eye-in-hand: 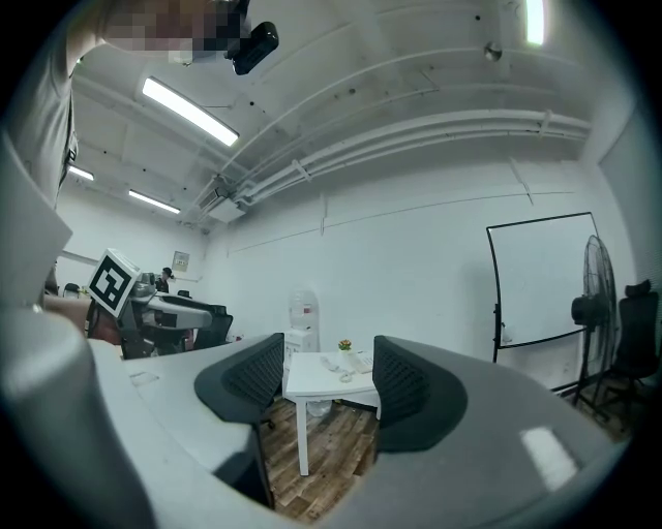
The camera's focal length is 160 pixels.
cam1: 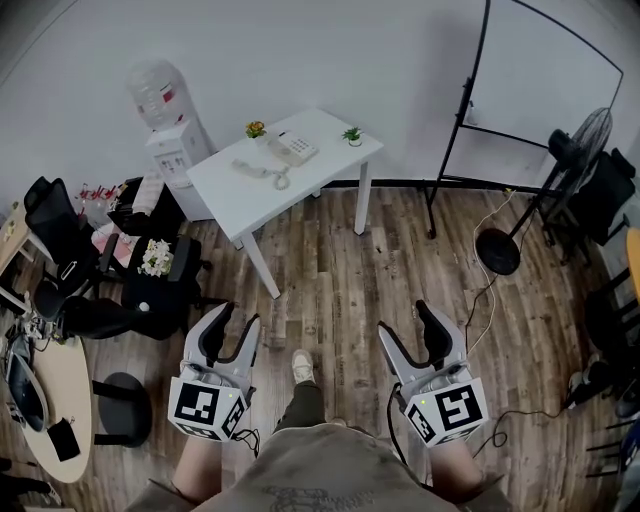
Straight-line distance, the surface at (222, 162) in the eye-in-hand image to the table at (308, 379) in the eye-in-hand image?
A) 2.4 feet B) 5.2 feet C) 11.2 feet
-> C)
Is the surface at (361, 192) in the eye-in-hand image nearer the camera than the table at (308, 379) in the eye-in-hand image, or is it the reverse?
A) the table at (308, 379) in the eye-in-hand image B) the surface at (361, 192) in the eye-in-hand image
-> A)
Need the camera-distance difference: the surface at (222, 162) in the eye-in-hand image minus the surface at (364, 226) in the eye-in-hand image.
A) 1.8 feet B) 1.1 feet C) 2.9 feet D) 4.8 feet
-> A)
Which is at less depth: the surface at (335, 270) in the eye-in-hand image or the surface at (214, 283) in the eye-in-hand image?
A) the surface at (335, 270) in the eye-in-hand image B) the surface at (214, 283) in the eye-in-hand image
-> A)
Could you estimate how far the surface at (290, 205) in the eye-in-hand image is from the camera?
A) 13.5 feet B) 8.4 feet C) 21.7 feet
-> B)
